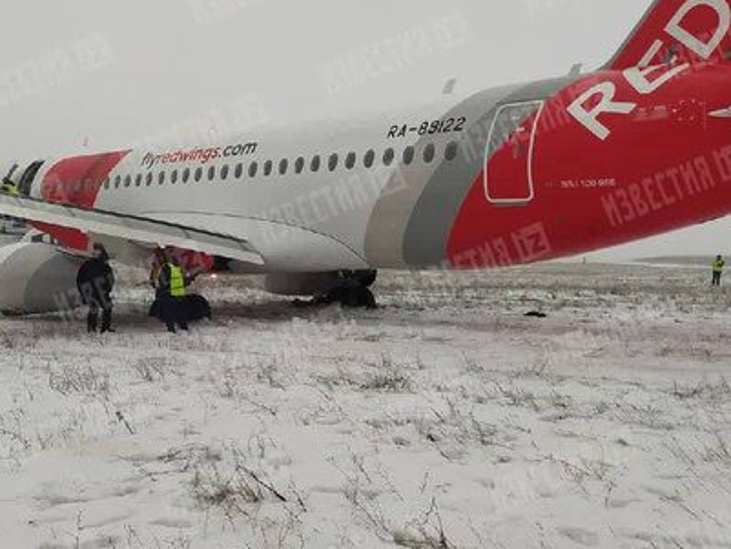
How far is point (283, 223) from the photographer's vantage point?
13.3 meters

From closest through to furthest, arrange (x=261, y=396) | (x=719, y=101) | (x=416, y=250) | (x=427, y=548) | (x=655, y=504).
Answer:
(x=427, y=548) → (x=655, y=504) → (x=261, y=396) → (x=719, y=101) → (x=416, y=250)

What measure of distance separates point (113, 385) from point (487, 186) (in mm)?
6290

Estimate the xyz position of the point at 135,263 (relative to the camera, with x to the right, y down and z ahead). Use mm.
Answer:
(-4522, -215, 13609)

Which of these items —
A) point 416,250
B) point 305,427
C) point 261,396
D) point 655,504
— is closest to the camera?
point 655,504

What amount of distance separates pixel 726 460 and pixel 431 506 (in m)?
2.05

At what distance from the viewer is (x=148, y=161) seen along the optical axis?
15940 millimetres

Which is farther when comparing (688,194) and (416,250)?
(416,250)

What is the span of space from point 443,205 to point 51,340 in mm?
6500

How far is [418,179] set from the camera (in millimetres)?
11637

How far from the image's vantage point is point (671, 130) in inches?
373

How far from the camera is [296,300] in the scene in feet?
61.9

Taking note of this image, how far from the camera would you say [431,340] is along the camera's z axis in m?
10.7

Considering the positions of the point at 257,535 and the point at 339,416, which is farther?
the point at 339,416

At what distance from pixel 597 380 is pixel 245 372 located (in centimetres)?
357

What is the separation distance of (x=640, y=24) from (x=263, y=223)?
6884mm

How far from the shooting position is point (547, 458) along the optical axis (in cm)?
466

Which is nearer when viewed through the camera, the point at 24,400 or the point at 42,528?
the point at 42,528

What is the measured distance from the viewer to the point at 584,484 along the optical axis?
421 cm

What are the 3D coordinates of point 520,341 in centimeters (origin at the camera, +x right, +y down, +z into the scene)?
(217, 98, 1058)

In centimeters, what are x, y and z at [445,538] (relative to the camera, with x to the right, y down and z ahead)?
(37, 125, 341)

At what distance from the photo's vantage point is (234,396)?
640 cm

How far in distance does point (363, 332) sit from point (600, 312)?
648 cm
